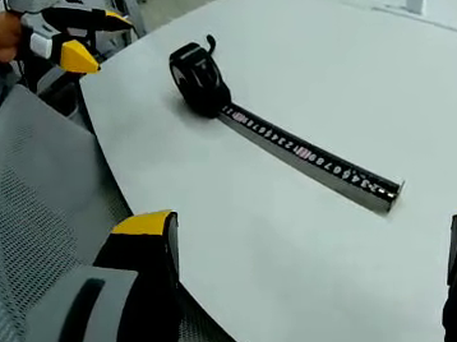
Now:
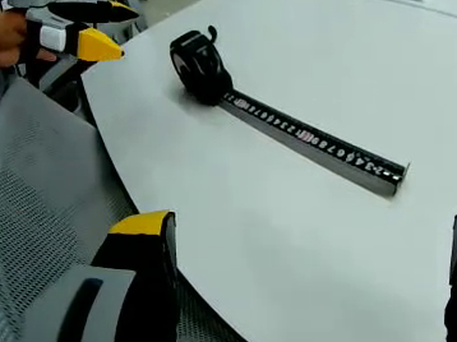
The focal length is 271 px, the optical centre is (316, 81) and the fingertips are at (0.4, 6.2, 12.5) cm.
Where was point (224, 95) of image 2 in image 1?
[222, 108]
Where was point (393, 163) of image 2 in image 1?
[388, 181]
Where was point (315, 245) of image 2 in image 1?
[312, 258]
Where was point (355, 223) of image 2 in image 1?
[350, 238]
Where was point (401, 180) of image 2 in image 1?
[396, 197]
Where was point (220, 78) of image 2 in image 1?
[218, 91]
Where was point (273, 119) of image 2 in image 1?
[271, 134]
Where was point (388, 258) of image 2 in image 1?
[382, 272]
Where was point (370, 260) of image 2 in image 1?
[365, 274]
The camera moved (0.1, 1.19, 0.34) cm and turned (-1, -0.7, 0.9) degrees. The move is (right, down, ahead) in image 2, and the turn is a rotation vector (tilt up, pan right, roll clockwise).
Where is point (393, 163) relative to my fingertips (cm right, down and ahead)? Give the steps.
Same point in image 1: (388, 181)
Lens distortion: too large to triangulate
Depth ≈ 22.8 cm
Right of the camera ≈ 7.0 cm
Down from the camera ≈ 7.4 cm
Offset = (right, down, depth) - fingertips = (7.0, 7.4, 22.8) - (0.4, 6.2, 12.5) = (6.6, 1.2, 10.3) cm
Would closing now pinch that exact spot? no
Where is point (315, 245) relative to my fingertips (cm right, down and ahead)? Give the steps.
Same point in image 1: (312, 258)
Lens distortion: too large to triangulate
Depth ≈ 18.7 cm
Right of the camera ≈ 0.0 cm
Down from the camera ≈ 13.0 cm
Offset = (right, down, depth) - fingertips = (0.0, 13.0, 18.7) - (0.4, 6.2, 12.5) = (-0.4, 6.8, 6.2) cm
Would closing now pinch that exact spot? no
